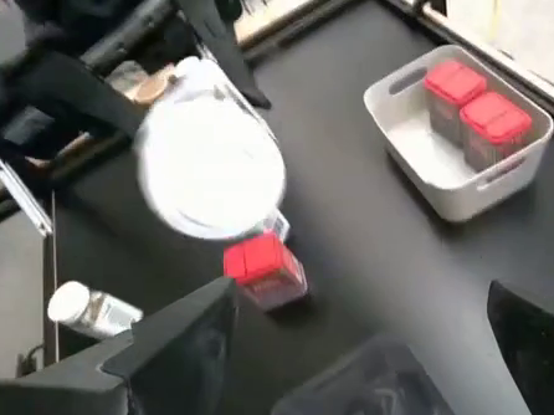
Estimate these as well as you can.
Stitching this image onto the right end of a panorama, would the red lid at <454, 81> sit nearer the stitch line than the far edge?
no

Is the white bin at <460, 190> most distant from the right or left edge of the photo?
left

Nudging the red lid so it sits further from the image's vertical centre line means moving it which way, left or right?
right

